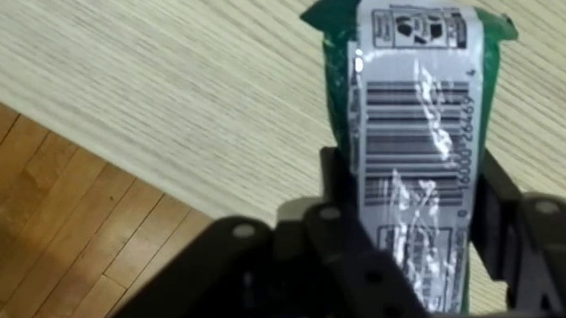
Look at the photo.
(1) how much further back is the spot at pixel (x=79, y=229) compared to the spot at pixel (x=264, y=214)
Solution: Roughly 85.1 centimeters.
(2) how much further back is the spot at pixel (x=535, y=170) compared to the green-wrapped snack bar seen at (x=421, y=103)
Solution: Roughly 16.0 centimeters.
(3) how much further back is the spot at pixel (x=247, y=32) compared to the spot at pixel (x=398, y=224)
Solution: Roughly 12.7 centimeters.
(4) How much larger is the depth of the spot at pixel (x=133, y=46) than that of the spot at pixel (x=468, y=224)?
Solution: Roughly 13.1 centimeters.
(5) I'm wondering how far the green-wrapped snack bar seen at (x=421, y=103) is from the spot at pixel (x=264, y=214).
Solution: Roughly 18.3 centimeters.
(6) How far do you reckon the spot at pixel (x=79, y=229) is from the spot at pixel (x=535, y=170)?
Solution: Roughly 101.9 centimeters.
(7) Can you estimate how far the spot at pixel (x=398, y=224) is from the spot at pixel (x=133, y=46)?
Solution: Roughly 17.9 centimeters.
